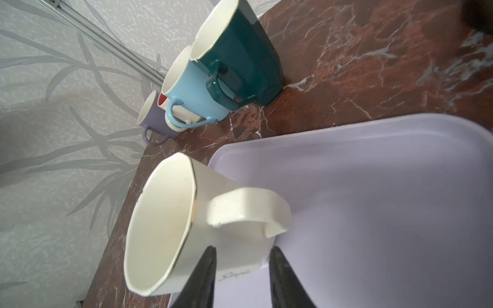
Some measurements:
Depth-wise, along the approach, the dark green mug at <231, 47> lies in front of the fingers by 14.2 centimetres.
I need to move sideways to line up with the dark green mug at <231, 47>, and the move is 0.6 centimetres left.
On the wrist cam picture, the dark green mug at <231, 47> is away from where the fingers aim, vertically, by 9.9 centimetres up.
